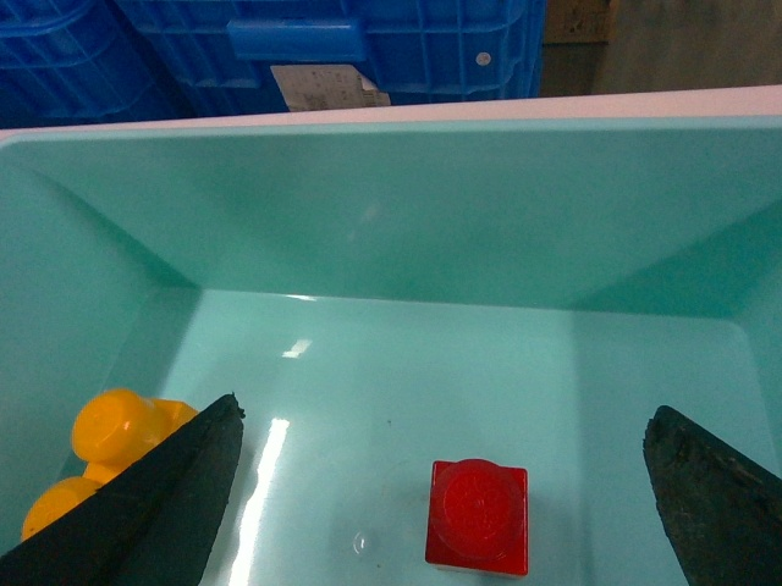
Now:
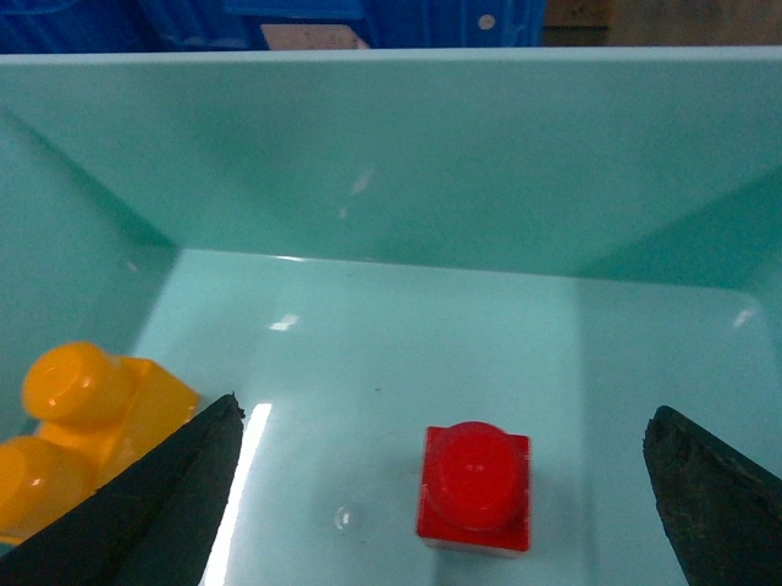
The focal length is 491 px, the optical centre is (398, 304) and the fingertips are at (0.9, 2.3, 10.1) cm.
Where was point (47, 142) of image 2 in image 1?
[80, 200]
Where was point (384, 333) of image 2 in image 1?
[393, 368]
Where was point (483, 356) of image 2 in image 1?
[486, 388]
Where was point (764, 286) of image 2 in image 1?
[750, 316]
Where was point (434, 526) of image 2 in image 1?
[441, 554]
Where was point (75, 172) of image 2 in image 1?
[106, 226]
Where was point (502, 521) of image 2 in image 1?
[502, 550]
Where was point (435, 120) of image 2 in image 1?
[431, 179]
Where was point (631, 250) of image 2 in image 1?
[623, 285]
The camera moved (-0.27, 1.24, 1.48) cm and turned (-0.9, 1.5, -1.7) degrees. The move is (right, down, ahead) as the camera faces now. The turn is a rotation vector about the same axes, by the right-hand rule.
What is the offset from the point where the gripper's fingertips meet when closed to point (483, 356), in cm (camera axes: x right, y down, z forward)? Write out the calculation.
In image 1: (486, 388)
Lens distortion: small
With the camera's turn undone = (486, 388) rotated by (0.9, -1.5, 1.7) degrees = (470, 382)
Disparity in y = 382 − 356 = 26 px
Pixels from centre = 382 − 304 = 78 px
Depth = (focal length × move down − pixels from centre × move ahead) ÷ disparity = (491 × 1.24 − 78 × 1.48) ÷ 26 = (608.84 − 115.44) ÷ 26 = 493.4 ÷ 26 = 19.0 cm
Right of the camera = (x − centre x) × depth ÷ focal length = (483 − 398) × 19.0 ÷ 491 = 3.3 cm
Down from the camera = (y − centre y) × depth ÷ focal length = (356 − 304) × 19.0 ÷ 491 = 2.0 cm
Offset = (right, down, depth) − fingertips = (3.3, 2.0, 19.0) − (0.9, 2.3, 10.1) = (2.4, -0.3, 8.9) cm
Would closing now pinch that exact spot? no
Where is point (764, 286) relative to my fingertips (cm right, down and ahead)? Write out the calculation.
In image 1: (750, 316)
Lens distortion: small
With the camera's turn undone = (750, 316) rotated by (0.9, -1.5, 1.7) degrees = (730, 318)
Disparity in x = 730 − 764 = -34 px
Pixels from centre = 730 − 398 = 332 px
Depth = (focal length × move right − pixels from centre × move ahead) ÷ disparity = (491 × (-0.27) − 332 × 1.48) ÷ (-34) = (-132.57 − 491.36) ÷ (-34) = -623.93 ÷ (-34) = 18.4 cm
Right of the camera ≈ 13.9 cm
Down from the camera ≈ -0.7 cm
Offset = (right, down, depth) − fingertips = (13.9, -0.7, 18.4) − (0.9, 2.3, 10.1) = (13.0, -3.0, 8.3) cm
Would closing now pinch that exact spot? no
